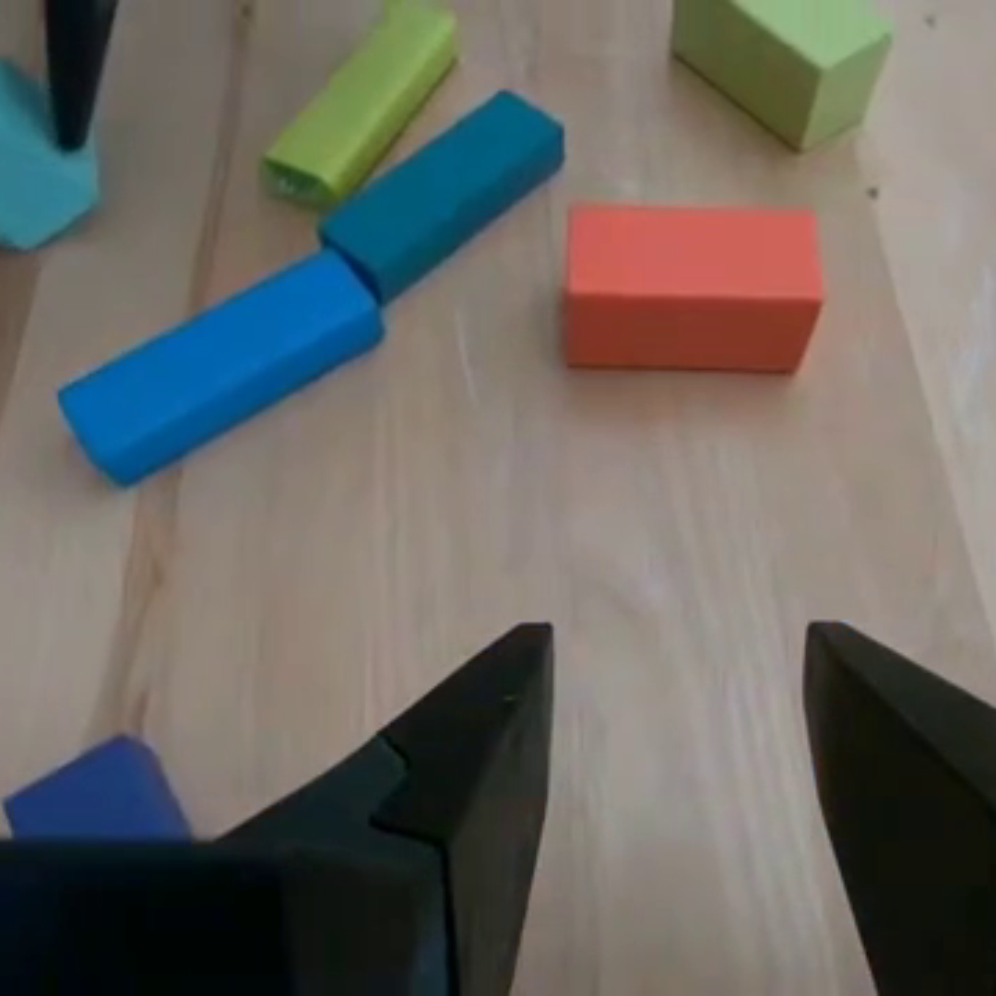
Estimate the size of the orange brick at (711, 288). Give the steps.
Actual size ≈ 6.0 cm
Edge pixels: (566, 285), (823, 292)
Size in the image = √((823 − 566)² + (292 − 285)²) = 257 px
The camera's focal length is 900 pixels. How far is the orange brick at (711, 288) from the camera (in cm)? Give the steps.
Distance = focal length × actual size ÷ size in the image = 900 × 6.0 ÷ 257 = 21.0 cm
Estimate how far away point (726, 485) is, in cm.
21.9
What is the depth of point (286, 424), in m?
0.225
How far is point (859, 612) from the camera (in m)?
0.205
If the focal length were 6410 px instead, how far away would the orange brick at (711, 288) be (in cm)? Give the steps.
Distance = focal length × actual size ÷ size in the image = 6410 × 6.0 ÷ 257 = 149.6 cm
